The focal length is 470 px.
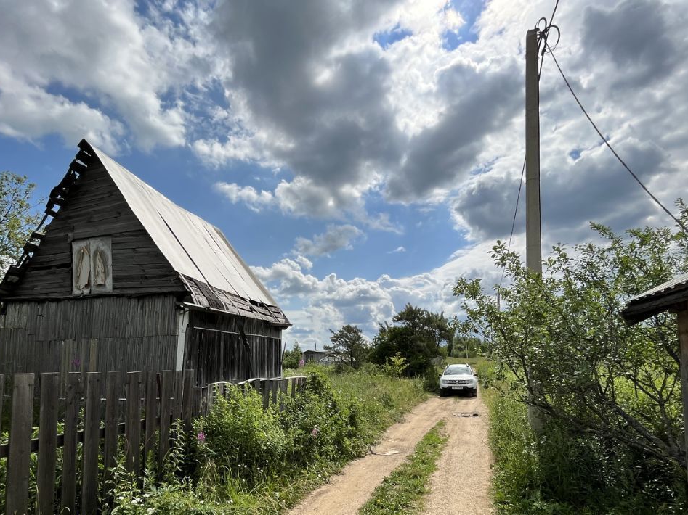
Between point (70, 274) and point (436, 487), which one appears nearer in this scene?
point (436, 487)

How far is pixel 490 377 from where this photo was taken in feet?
26.9

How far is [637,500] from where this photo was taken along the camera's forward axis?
19.6 ft

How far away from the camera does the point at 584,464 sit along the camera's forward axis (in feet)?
23.1

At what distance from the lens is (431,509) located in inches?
264

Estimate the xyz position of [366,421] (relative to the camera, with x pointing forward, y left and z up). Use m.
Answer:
(12.13, -0.56, -4.25)

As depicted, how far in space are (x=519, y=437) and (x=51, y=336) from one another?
404 inches

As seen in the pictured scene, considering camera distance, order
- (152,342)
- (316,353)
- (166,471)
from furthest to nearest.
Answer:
(316,353), (152,342), (166,471)

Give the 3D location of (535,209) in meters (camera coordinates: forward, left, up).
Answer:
(9.25, -3.66, 0.93)

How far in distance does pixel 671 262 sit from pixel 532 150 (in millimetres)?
3644

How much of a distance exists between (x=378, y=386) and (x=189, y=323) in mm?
11063

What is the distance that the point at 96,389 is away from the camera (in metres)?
5.08

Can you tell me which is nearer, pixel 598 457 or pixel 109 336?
pixel 598 457

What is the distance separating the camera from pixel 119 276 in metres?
9.72

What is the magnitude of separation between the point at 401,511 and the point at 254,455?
90.5 inches

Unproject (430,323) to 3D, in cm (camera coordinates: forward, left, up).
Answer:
(3172, -572, -446)

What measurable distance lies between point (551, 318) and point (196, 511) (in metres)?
5.11

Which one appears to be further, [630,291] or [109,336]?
[109,336]

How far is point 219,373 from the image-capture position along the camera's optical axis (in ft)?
34.5

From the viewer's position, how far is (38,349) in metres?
10.1

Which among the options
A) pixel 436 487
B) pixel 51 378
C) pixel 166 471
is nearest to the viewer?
pixel 51 378

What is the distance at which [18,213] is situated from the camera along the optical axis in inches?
658

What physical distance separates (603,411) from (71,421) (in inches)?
269
